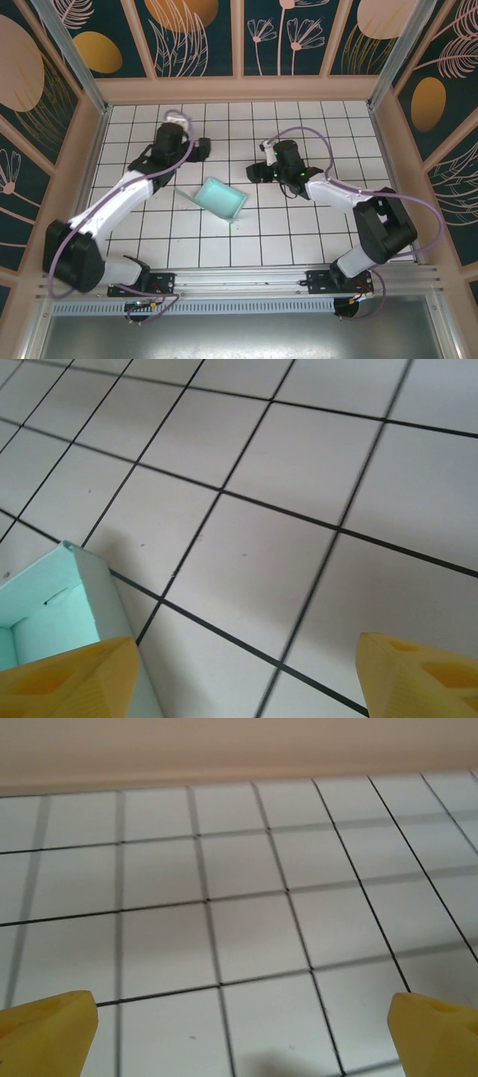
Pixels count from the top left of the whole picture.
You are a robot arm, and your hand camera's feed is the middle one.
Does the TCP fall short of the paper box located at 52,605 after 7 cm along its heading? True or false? True.
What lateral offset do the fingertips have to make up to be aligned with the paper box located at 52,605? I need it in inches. 6.4 in left.
